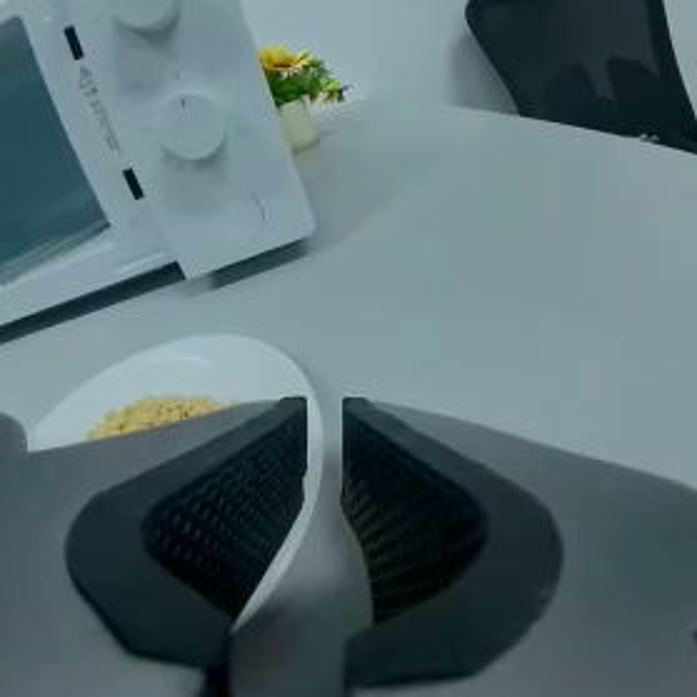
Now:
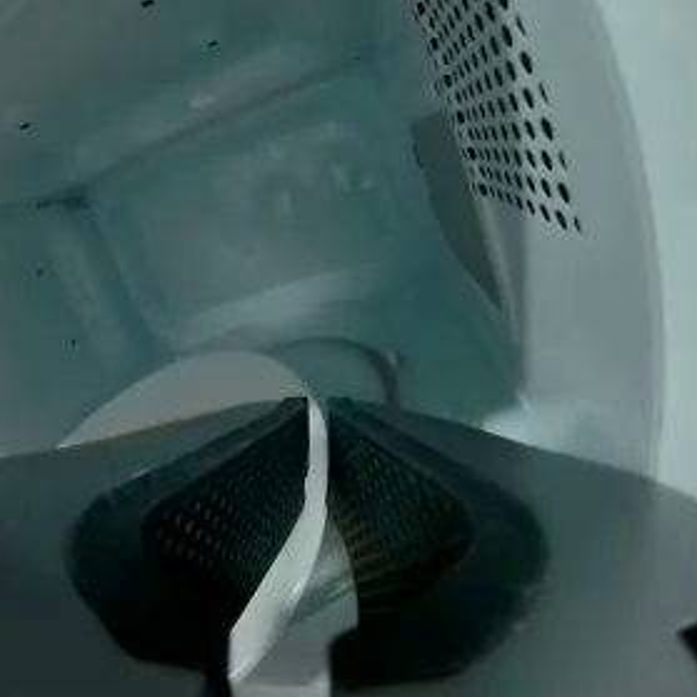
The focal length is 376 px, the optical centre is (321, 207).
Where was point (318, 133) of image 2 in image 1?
hidden
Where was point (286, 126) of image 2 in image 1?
hidden
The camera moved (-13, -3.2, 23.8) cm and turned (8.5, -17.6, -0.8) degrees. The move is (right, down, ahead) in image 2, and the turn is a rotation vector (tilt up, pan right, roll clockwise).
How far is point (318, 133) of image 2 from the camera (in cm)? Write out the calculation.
Match in image 1: hidden, so can't triangulate
Depth by eye ≈ 28.5 cm
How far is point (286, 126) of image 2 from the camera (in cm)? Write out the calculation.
Match in image 1: hidden, so can't triangulate
Depth by eye ≈ 28.7 cm
